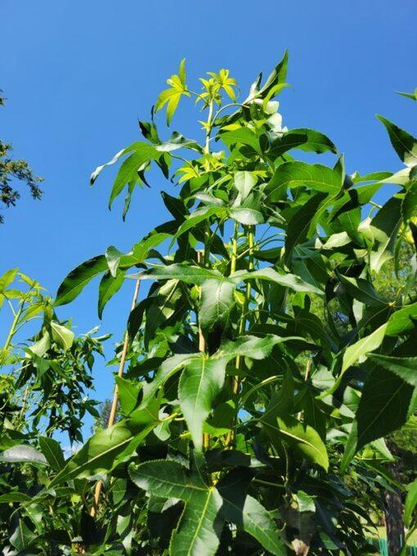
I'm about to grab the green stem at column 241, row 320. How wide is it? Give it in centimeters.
It measures about 0.6 centimetres.
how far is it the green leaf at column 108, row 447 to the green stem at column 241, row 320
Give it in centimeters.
It comes to 26.0 centimetres.
